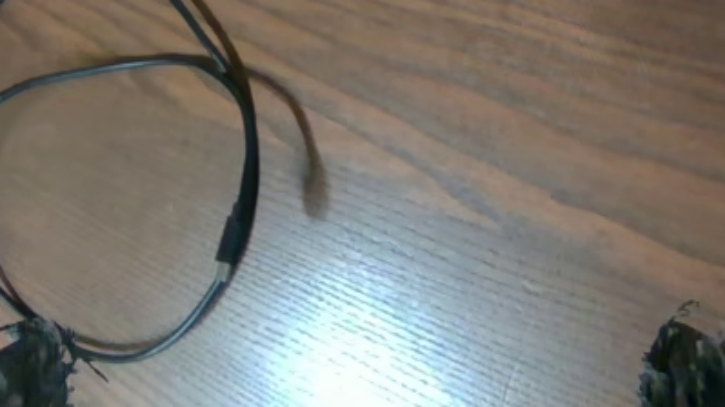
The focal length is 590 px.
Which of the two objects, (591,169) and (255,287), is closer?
(591,169)

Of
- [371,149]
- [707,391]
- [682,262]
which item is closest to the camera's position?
[707,391]

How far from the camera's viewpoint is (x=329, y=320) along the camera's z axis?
11.22 inches

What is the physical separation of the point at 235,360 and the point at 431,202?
0.133 metres

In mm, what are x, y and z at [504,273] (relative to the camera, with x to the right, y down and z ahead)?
(60, 29, 254)

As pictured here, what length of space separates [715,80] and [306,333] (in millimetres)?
204

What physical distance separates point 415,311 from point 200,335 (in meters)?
0.118

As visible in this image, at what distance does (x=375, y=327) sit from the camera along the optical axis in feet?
0.910

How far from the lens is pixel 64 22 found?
323 millimetres

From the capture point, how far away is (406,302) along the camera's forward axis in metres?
0.271

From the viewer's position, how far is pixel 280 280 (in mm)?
292

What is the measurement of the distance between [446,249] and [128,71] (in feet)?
0.635

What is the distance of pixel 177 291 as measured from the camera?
315 mm

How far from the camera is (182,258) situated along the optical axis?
311 millimetres

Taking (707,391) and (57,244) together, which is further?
(57,244)

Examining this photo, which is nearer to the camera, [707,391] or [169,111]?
[707,391]

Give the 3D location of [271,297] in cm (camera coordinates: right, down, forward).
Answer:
(-4.5, 4.6, 29.5)

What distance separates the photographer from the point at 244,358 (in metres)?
0.304

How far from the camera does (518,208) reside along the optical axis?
250 millimetres

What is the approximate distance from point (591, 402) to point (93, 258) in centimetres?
26.5

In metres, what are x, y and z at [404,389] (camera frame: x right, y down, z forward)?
(0.019, 0.085, 0.276)

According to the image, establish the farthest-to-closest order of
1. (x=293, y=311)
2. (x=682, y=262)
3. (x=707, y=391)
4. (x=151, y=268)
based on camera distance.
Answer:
(x=151, y=268) → (x=293, y=311) → (x=682, y=262) → (x=707, y=391)

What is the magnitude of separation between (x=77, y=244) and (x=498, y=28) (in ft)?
0.848
